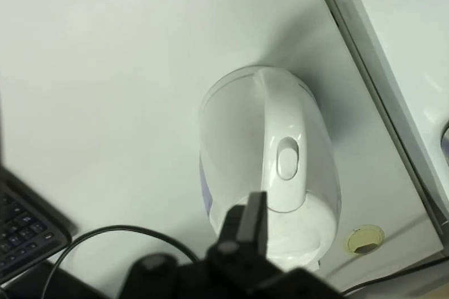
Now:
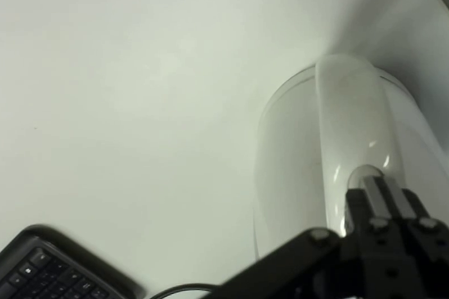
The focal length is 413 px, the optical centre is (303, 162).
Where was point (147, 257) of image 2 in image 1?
[86, 200]
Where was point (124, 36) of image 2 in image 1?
[104, 18]
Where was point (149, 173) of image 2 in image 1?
[103, 129]
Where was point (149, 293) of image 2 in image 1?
[81, 230]
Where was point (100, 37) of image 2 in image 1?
[83, 16]
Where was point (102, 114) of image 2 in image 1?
[71, 76]
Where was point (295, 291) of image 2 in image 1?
on the gripper
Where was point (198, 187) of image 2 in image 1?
[143, 146]
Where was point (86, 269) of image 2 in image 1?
[29, 204]
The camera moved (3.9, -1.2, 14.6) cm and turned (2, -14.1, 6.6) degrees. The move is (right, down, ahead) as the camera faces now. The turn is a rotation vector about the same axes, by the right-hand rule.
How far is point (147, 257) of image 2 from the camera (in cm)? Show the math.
Match in image 1: (86, 200)
Lens distortion: small
With the camera's turn undone = (86, 200) rotated by (-2, 14.1, -6.6) degrees = (208, 228)
Shift in x = 208 - 147 = 61 px
Pixels from centre = 208 - 303 = -95 px
Depth = (focal length · move right - pixels from centre · move ahead) / shift = (413 · 3.9 - (-95) · 14.6) / 61 = (1610.7 - (-1387)) / 61 = 2997.7 / 61 = 49.1 cm
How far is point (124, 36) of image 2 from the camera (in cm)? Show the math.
Match in image 1: (104, 18)
Lens distortion: small
With the camera's turn undone = (104, 18) rotated by (-2, 14.1, -6.6) degrees = (207, 61)
Shift in x = 207 - 124 = 83 px
Pixels from centre = 207 - 303 = -96 px
Depth = (focal length · move right - pixels from centre · move ahead) / shift = (413 · 3.9 - (-96) · 14.6) / 83 = (1610.7 - (-1401.6)) / 83 = 3012.3 / 83 = 36.3 cm
